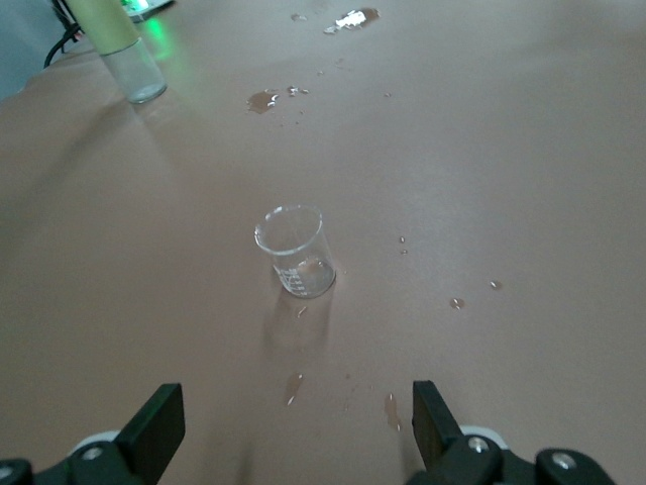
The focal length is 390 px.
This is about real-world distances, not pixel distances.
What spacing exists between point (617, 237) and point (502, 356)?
0.129 metres

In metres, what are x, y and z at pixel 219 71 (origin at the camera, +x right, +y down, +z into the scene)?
(-0.182, -0.297, 0.667)

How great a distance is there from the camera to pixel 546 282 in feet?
0.886

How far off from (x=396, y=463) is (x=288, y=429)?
69mm

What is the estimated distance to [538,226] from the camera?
301mm

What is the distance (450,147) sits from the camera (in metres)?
0.388

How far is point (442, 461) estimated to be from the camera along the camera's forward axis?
9.9cm

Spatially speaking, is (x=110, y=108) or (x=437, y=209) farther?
(x=110, y=108)

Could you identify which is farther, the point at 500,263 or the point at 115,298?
the point at 115,298

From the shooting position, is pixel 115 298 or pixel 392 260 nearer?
pixel 392 260

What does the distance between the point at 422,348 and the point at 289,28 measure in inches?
26.38

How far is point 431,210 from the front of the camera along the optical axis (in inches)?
13.36

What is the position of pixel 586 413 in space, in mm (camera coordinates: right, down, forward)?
(144, 94, 213)

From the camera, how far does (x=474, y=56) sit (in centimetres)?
49.5

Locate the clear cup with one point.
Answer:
[293, 251]

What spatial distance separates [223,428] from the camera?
0.843 feet

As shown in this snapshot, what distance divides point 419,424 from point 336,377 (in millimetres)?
124

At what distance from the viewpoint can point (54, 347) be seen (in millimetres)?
340
